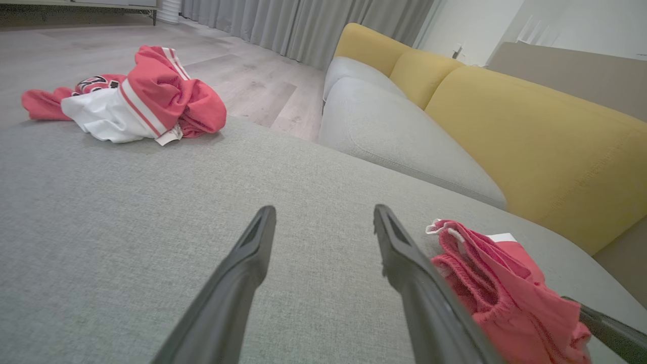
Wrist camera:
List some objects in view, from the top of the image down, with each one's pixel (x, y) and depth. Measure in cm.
gray curtain: [308, 32], 321.4 cm
red and white jersey: [158, 96], 27.4 cm
yellow and gray sofa: [575, 168], 63.8 cm

